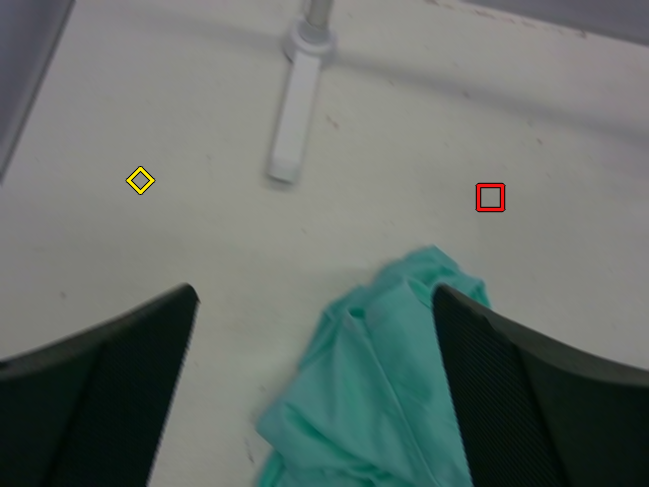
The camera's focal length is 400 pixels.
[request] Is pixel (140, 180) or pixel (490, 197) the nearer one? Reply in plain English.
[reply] Out of pixel (140, 180) and pixel (490, 197), closest to the camera is pixel (140, 180).
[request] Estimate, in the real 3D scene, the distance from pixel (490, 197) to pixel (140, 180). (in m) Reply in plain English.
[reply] The distance of pixel (490, 197) from pixel (140, 180) is about 0.378m.
